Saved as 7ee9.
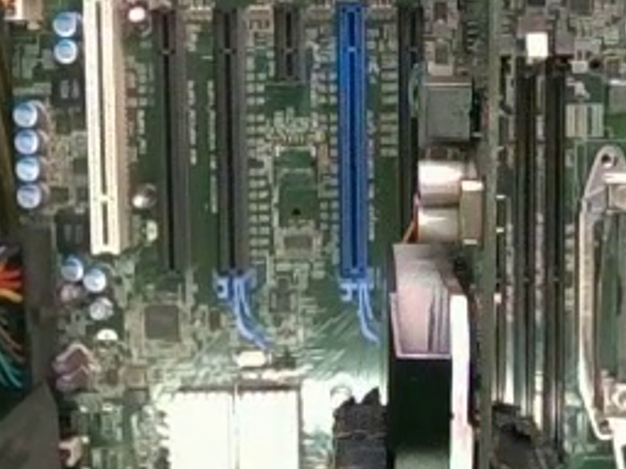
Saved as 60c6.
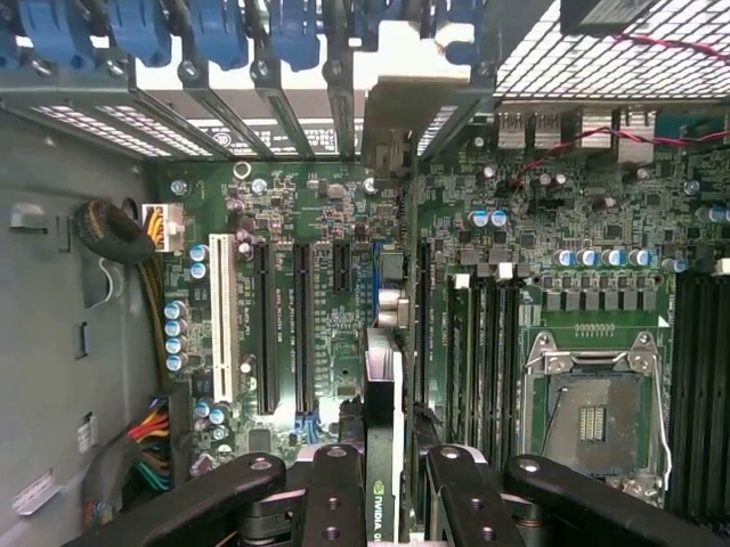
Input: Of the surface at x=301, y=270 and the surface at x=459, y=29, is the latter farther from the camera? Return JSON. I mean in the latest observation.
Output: {"estimate": false}
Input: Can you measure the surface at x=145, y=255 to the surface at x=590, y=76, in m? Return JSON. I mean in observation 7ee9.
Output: {"estimate_m": 0.164}
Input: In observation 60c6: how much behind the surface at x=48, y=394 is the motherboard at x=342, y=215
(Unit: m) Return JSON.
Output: {"estimate_m": 0.075}
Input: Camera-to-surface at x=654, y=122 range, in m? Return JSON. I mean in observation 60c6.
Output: {"estimate_m": 0.205}
